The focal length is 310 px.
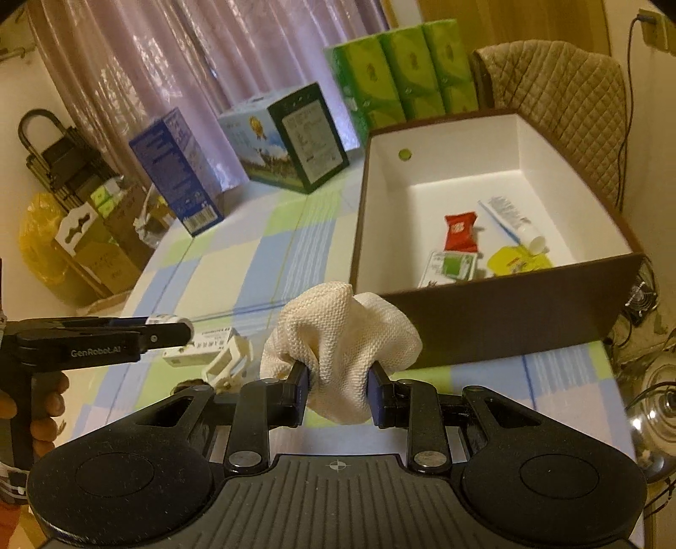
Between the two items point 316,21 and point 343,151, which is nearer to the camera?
point 343,151

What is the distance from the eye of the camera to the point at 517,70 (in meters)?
0.466

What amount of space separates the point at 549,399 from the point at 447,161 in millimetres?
392

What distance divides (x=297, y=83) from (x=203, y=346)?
1.416 metres

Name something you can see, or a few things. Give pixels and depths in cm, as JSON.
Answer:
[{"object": "red packet", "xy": [460, 230], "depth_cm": 37.1}, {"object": "flat white carton", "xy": [203, 344], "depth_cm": 39.9}, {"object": "green-and-white packet", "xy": [452, 268], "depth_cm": 32.9}, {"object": "brown box", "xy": [499, 312], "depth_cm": 22.3}, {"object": "quilted chair", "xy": [557, 97], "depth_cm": 47.7}, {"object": "bunched white sock", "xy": [338, 338], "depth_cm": 12.7}]

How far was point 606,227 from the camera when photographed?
0.209 meters

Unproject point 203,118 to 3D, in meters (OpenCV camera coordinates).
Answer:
(-0.712, -0.919, 1.380)

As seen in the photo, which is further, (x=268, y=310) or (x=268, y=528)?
(x=268, y=310)

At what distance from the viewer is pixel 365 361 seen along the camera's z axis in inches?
5.21

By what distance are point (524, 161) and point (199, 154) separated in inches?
28.20

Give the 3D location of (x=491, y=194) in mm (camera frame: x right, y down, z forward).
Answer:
(239, -153, 436)

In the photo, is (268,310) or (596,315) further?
(268,310)

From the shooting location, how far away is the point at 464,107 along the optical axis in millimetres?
505

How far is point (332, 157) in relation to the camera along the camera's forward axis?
61.6cm

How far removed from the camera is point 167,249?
2.308 ft

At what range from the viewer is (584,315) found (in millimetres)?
212

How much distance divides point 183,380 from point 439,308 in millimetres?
361

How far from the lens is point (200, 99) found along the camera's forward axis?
1.293 metres
